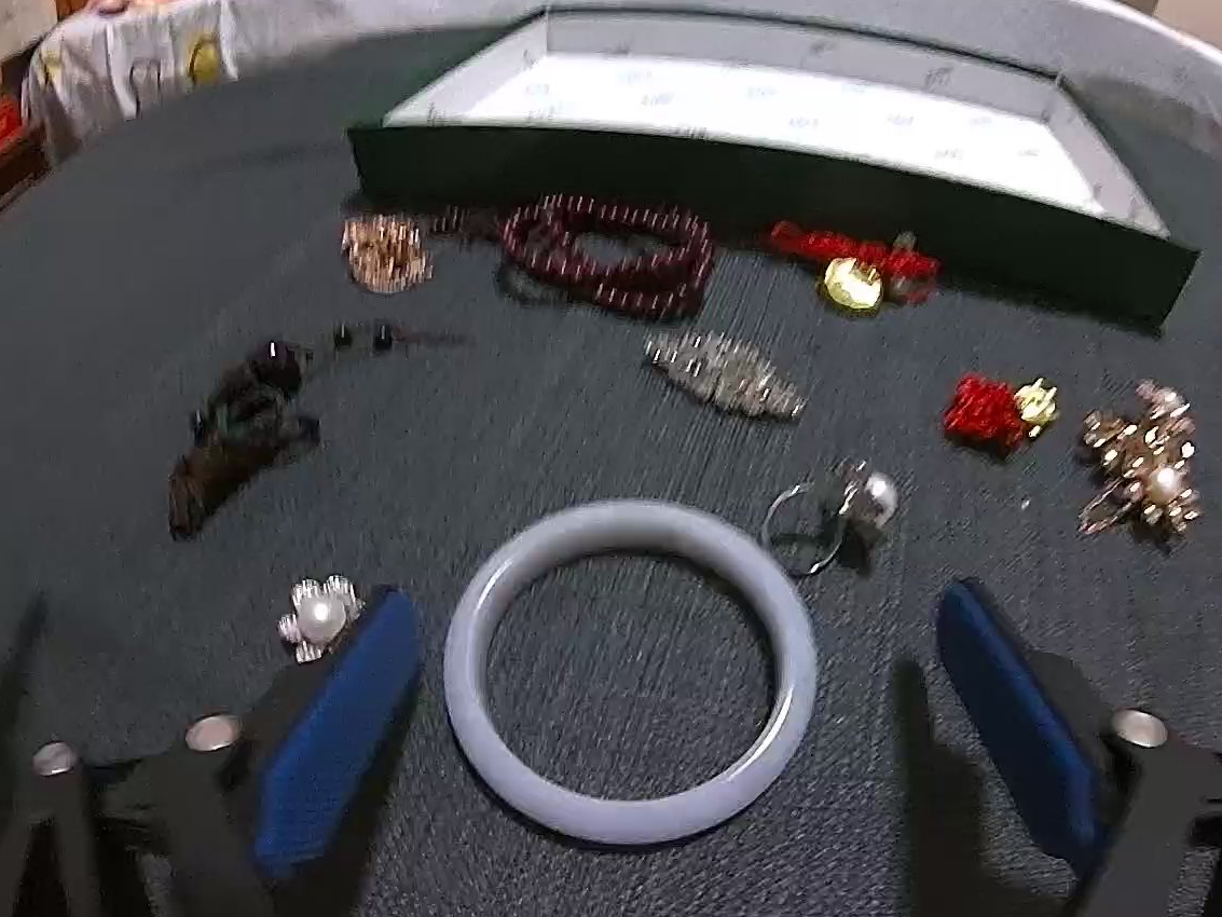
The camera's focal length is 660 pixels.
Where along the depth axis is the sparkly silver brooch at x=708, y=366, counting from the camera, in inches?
6.7 inches
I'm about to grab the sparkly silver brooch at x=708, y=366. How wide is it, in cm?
1.7 centimetres
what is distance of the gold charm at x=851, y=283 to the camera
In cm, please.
19.7 centimetres
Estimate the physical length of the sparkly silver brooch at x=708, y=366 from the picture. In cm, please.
4.4 centimetres
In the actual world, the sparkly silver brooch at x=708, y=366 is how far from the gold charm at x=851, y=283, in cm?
6.0 centimetres
